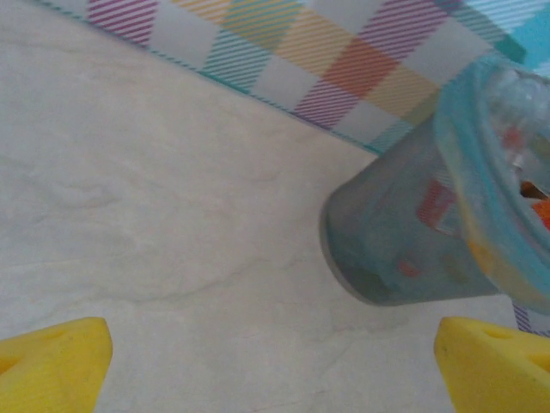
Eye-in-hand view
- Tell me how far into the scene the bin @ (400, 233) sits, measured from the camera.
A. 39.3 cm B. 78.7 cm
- A
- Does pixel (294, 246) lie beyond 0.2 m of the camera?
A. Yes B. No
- A
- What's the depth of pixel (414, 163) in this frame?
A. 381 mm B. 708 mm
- A
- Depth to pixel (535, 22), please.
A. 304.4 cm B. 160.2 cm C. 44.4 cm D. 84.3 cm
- C
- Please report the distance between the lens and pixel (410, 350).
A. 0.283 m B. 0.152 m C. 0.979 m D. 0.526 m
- D
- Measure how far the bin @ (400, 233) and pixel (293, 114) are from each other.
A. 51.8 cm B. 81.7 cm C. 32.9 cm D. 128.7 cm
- C
